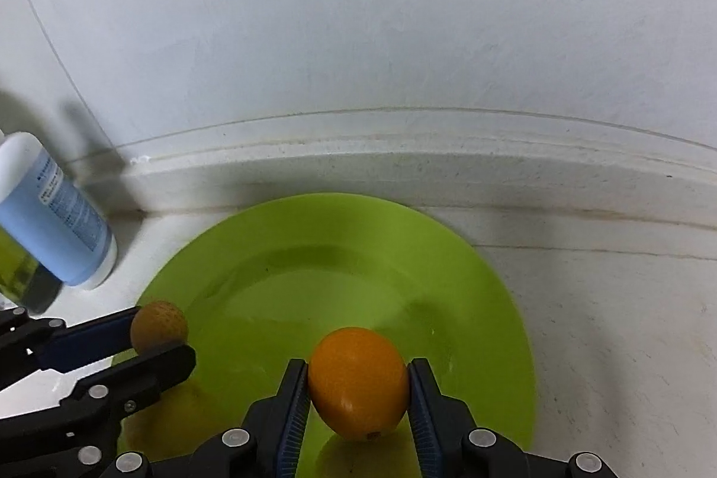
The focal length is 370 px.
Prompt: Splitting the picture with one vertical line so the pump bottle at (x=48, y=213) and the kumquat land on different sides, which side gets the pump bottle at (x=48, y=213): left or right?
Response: Left

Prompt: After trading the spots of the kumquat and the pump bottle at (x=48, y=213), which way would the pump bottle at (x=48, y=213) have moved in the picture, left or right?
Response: Right

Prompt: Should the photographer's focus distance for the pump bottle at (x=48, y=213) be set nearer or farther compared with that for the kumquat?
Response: Farther

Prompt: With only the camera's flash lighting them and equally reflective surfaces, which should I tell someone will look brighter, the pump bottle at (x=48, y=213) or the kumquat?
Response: The kumquat

